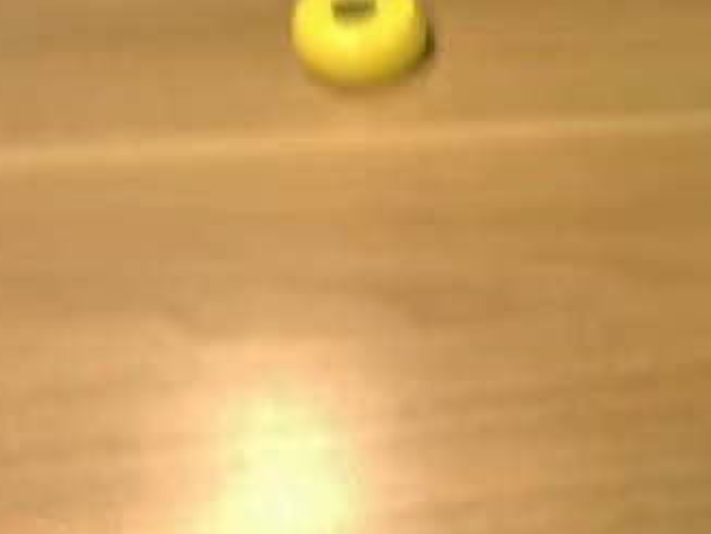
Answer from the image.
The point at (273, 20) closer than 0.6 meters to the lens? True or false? true
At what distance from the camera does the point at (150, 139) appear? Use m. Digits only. 0.310
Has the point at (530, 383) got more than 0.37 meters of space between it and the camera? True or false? false
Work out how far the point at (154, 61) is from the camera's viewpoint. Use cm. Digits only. 34.0
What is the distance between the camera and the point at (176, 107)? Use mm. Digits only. 320
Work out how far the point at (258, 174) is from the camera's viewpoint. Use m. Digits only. 0.291
